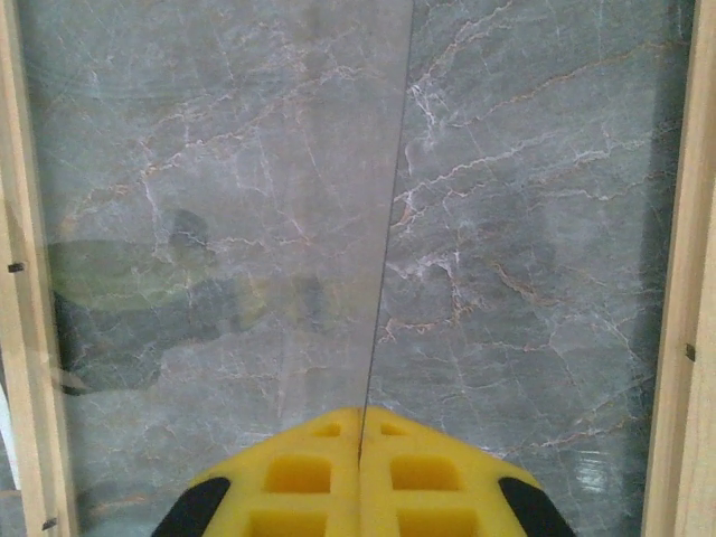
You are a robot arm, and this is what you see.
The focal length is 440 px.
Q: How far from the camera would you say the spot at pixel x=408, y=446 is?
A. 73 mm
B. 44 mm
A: A
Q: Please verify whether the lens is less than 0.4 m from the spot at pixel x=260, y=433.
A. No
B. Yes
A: B
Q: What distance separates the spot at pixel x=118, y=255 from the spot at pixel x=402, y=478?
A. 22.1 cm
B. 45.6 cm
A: A
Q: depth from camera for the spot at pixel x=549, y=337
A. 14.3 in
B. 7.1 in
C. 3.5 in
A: B
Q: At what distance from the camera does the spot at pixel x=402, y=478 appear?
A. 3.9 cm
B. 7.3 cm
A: B
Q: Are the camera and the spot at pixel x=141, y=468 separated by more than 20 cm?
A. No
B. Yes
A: B
